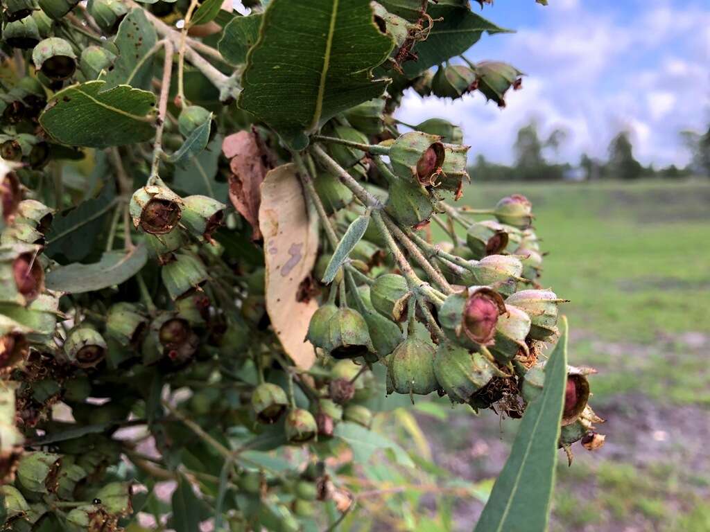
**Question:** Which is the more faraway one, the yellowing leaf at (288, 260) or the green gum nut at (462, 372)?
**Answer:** the yellowing leaf

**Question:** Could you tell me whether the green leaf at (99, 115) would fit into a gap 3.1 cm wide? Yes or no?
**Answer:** yes

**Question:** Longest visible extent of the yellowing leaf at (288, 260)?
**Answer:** 5.6 cm

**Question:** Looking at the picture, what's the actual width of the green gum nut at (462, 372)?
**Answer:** 1.1 cm

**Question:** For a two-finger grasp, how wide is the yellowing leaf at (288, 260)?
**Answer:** 1.3 cm

